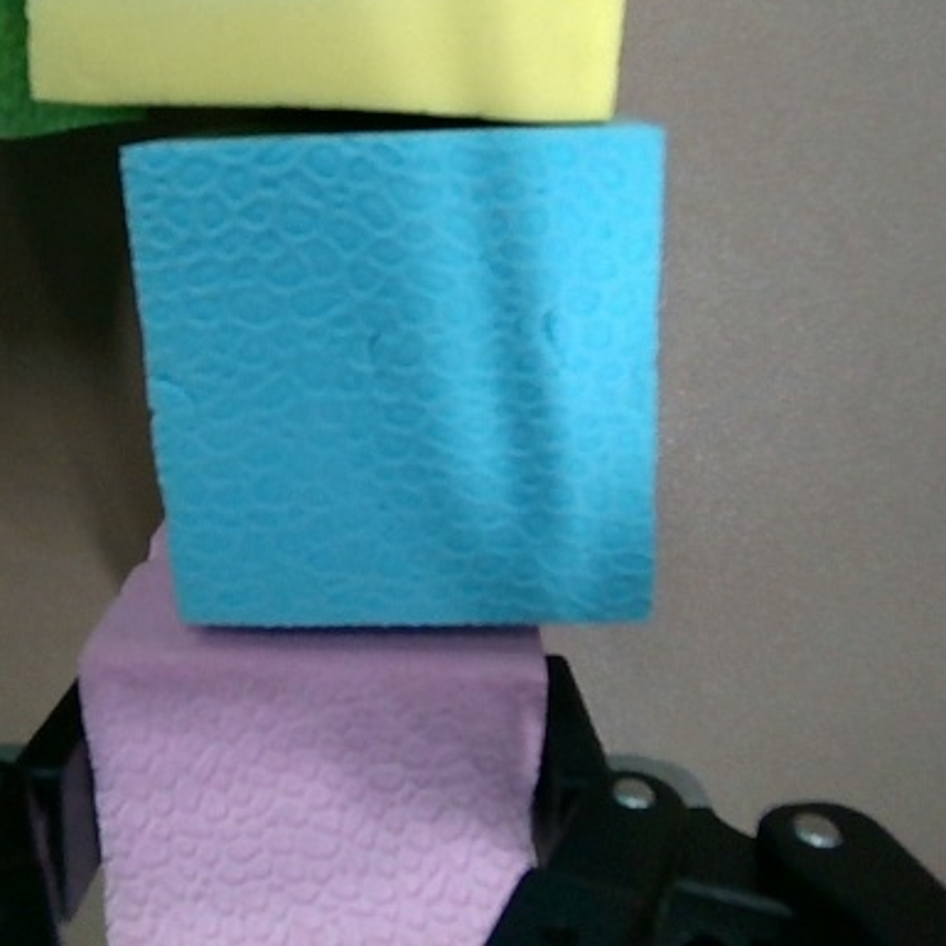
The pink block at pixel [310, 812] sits 40mm from the gripper's fingertips.
